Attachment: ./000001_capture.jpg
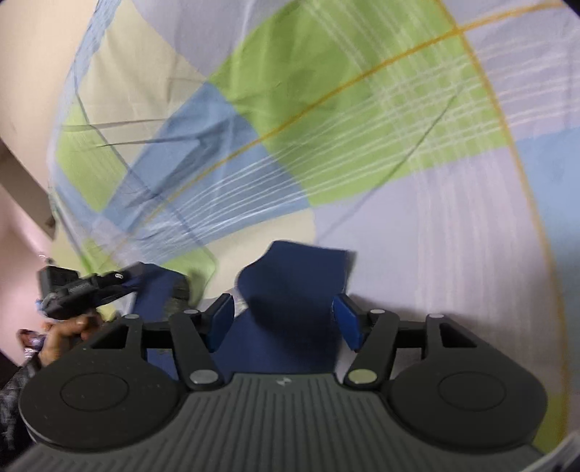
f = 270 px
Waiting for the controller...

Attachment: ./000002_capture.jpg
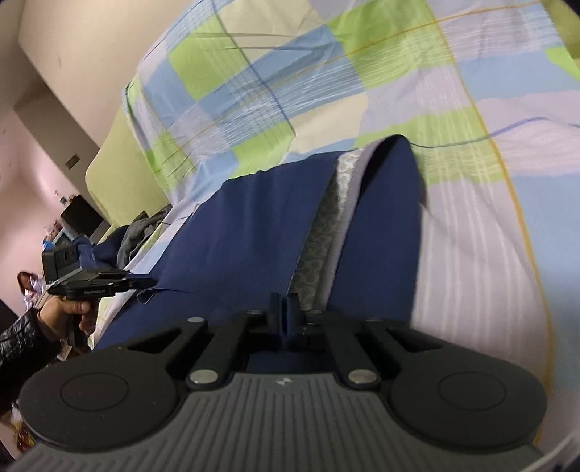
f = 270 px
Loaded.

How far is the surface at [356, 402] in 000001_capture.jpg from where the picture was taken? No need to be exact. 5 centimeters
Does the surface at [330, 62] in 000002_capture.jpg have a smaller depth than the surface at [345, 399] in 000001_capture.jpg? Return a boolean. False
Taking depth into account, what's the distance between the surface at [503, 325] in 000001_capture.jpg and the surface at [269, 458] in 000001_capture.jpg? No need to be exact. 9 centimeters
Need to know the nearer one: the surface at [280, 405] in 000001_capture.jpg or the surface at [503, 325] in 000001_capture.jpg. The surface at [280, 405] in 000001_capture.jpg
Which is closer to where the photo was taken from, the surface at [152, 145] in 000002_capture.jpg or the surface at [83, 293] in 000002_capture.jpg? The surface at [83, 293] in 000002_capture.jpg
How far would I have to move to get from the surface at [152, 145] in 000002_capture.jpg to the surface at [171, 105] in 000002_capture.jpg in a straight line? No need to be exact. 18 centimeters
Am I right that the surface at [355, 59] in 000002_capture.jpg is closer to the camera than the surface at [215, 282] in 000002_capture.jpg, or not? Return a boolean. False
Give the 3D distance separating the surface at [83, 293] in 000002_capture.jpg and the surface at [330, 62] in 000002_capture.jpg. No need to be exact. 50 centimeters
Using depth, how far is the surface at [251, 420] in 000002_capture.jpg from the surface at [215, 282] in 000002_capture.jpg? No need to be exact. 18 centimeters
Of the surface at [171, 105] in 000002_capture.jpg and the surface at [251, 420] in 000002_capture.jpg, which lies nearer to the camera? The surface at [251, 420] in 000002_capture.jpg
